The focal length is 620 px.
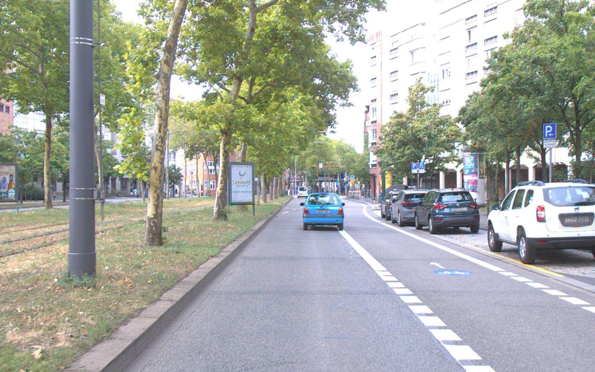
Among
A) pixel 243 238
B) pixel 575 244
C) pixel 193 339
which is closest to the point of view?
pixel 193 339

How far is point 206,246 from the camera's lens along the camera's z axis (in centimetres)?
1380

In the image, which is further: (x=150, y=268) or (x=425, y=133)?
(x=425, y=133)

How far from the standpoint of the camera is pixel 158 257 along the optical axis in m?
11.8

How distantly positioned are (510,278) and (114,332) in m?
7.26

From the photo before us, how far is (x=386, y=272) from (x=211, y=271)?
329cm

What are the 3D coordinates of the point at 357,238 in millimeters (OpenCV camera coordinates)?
(1923, 1600, 19702)

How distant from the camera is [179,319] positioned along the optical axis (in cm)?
735

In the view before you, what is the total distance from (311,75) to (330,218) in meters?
14.7

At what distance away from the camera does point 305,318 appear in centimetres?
741

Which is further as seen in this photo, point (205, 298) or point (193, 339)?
point (205, 298)

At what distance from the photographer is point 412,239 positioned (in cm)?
1965

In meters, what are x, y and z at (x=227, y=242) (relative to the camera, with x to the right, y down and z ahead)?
(-1.71, 1.32, 15.34)

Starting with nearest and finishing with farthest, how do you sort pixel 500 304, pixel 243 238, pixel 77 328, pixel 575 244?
1. pixel 77 328
2. pixel 500 304
3. pixel 575 244
4. pixel 243 238

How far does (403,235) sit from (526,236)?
8579mm

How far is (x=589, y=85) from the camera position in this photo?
16.6 m

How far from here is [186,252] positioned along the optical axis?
12537 millimetres

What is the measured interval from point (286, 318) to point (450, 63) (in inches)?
2495

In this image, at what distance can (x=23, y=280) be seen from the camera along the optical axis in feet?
29.4

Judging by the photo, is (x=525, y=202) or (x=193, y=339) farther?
(x=525, y=202)

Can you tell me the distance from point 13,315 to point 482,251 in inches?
468

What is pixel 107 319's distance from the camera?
631cm

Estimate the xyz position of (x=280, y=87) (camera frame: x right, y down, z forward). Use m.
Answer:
(-1.02, -5.55, 37.16)
